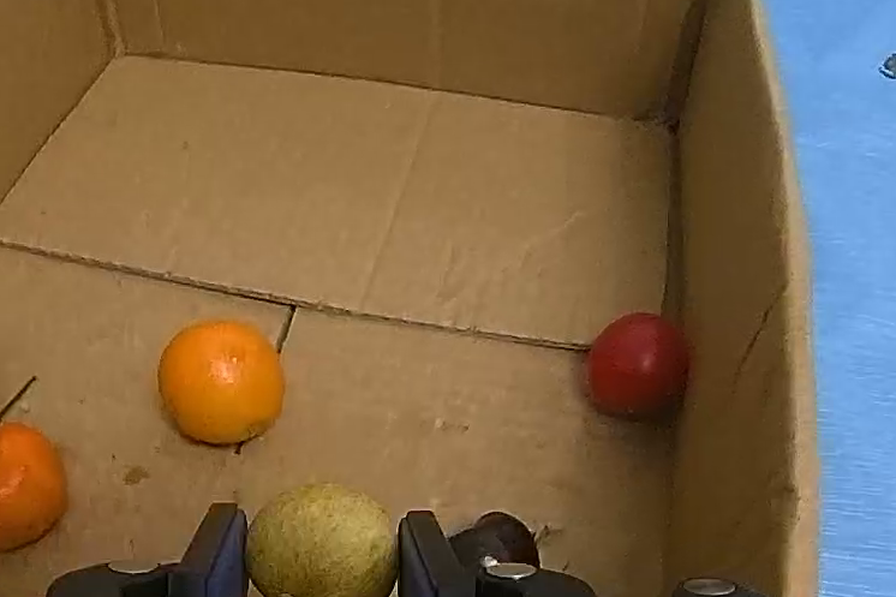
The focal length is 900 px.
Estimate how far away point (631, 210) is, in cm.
33.3
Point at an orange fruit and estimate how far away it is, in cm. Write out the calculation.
Pixel: (224, 386)
Edges: (159, 382), (284, 382)
Size in pixels = 284 - 159 = 125 px
Actual size: about 3.9 cm
Depth = focal length * actual size / size in pixels = 900 * 3.9 / 125 = 28.1 cm
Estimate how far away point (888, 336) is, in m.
0.311
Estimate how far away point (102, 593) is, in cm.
9.2
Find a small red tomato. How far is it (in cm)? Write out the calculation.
Pixel: (637, 358)
Edges: (637, 312), (637, 416)
Size in pixels = 416 - 312 = 104 px
Actual size: about 3.2 cm
Depth = focal length * actual size / size in pixels = 900 * 3.2 / 104 = 27.7 cm
